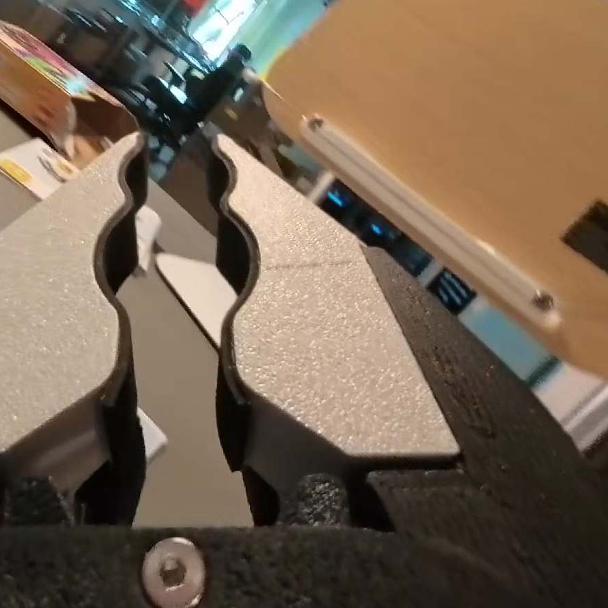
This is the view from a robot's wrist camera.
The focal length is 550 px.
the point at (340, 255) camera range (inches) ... 3.9
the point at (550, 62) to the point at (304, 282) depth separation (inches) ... 13.5
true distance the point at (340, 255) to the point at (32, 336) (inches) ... 2.0
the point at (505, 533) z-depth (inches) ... 2.7
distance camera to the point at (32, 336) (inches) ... 3.0
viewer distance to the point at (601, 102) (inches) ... 16.8
